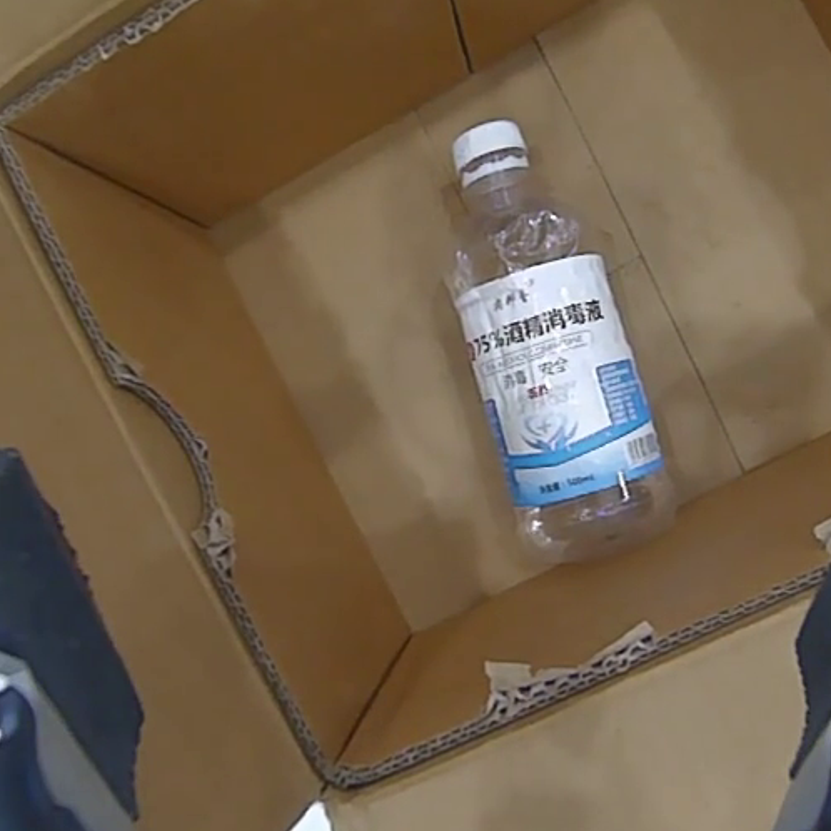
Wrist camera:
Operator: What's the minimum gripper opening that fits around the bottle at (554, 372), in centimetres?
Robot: about 6 cm
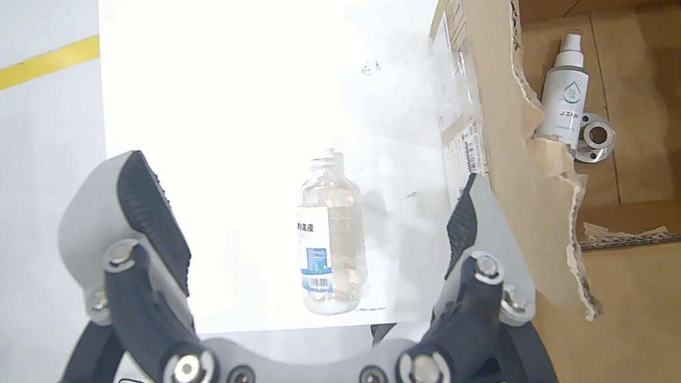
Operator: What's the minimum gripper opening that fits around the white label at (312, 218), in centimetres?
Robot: about 3 cm
